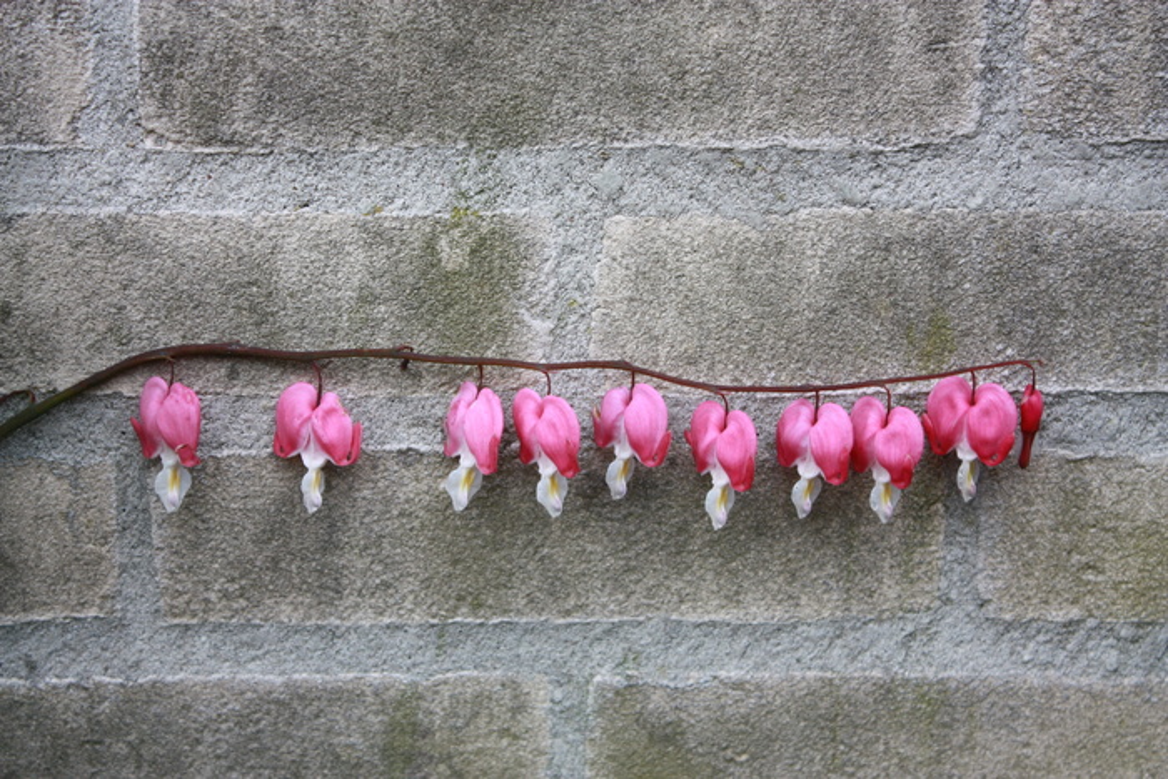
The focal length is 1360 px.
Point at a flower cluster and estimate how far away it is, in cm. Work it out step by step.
Location: (631, 442)
Endpoints: (137, 429), (1032, 442)
Size in the image = sqrt((1032 - 137)**2 + (442 - 429)**2) = 895 px
Real size ~ 22.7 cm
Distance from the camera = focal length * real size / size in the image = 1360 * 22.7 / 895 = 34.5 cm
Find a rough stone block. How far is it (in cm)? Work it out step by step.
Location: (529, 549)
Endpoints: (156, 536), (936, 549)
Size in the image = sqrt((936 - 156)**2 + (549 - 536)**2) = 780 px
Real size ~ 20.7 cm
Distance from the camera = focal length * real size / size in the image = 1360 * 20.7 / 780 = 36.1 cm
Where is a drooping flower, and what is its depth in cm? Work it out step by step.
Location: (169, 436)
Endpoints: (162, 379), (176, 509)
Size in the image = sqrt((176 - 162)**2 + (509 - 379)**2) = 131 px
Real size ~ 3.3 cm
Distance from the camera = focal length * real size / size in the image = 1360 * 3.3 / 131 = 34.3 cm
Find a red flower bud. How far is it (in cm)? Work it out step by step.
Location: (1030, 421)
Endpoints: (1023, 467), (1033, 386)
Size in the image = sqrt((1033 - 1023)**2 + (467 - 386)**2) = 82 px
Real size ~ 2.1 cm
Distance from the camera = focal length * real size / size in the image = 1360 * 2.1 / 82 = 34.8 cm
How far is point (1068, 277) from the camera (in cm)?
35.7
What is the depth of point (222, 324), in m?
0.35
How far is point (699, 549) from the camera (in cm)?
36.1
